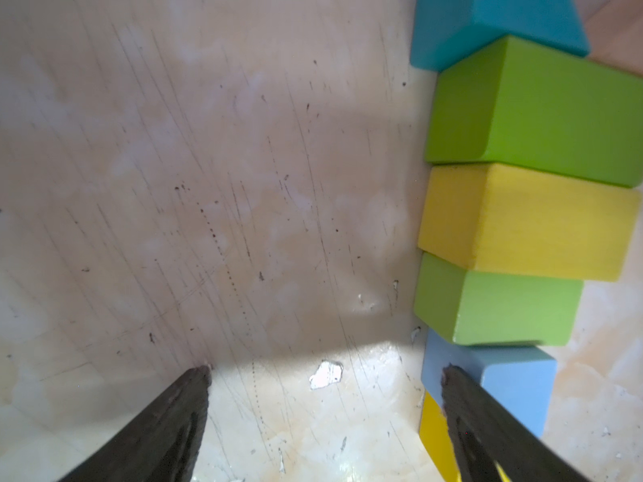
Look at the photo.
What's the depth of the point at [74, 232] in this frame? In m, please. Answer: That's 0.078 meters.
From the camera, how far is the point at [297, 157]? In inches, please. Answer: 3.5 inches, roughly.
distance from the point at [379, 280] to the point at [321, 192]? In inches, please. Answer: Around 1.5 inches.
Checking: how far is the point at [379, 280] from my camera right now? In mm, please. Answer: Looks like 104 millimeters.
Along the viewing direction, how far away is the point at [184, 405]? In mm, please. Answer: The depth is 86 millimeters.
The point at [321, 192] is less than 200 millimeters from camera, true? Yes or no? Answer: yes
